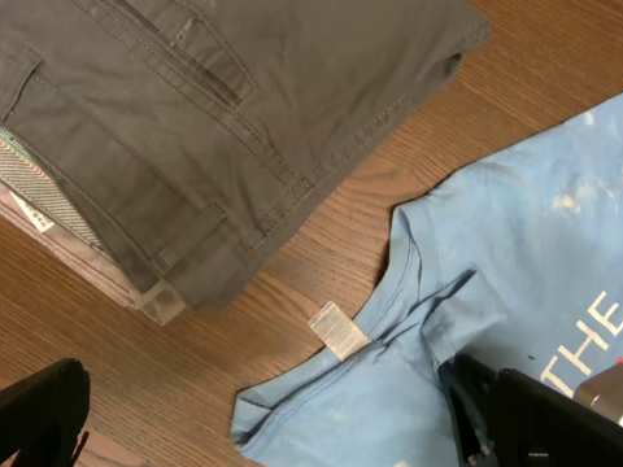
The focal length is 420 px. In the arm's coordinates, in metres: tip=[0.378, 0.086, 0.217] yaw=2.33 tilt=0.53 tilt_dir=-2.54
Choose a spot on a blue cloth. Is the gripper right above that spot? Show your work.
Blue cloth: pixel (567, 218)
Spot straight below the gripper: (260, 300)
Offset right in the image ≈ 0.247 m
Offset up in the image ≈ 0.067 m
Image right, in the arm's axes = (cos(yaw), sin(yaw)) = (cos(2.33), sin(2.33)) = (-0.688, 0.725)
Image up, in the arm's axes = (-sin(yaw), cos(yaw)) = (-0.725, -0.688)
Move = offset right · image right + offset up · image up = 0.247 · (-0.688, 0.725) + 0.067 · (-0.725, -0.688) = (-0.219, 0.133) m
New position = tip + move = (0.378, 0.086) + (-0.219, 0.133) = (0.159, 0.219) m
Distance to move = √((-0.219)² + 0.133²) = 0.256 m
Lined up (within 0.02 m)? 0.256 ≥ 0.02, so no
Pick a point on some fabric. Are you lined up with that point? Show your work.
Fabric: pixel (195, 110)
Spot straight below the gripper: (260, 300)
Offset right in the image ≈ -0.043 m
Offset up in the image ≈ 0.117 m
Image right, in the arm's axes = (cos(yaw), sin(yaw)) = (cos(2.33), sin(2.33)) = (-0.688, 0.725)
Image up, in the arm's axes = (-sin(yaw), cos(yaw)) = (-0.725, -0.688)
Move = offset right · image right + offset up · image up = -0.043 · (-0.688, 0.725) + 0.117 · (-0.725, -0.688) = (-0.055, -0.112) m
New position = tip + move = (0.378, 0.086) + (-0.055, -0.112) = (0.323, -0.026) m
Distance to move = √((-0.055)² + (-0.112)²) = 0.125 m
Lined up (within 0.02 m)? 0.125 ≥ 0.02, so no
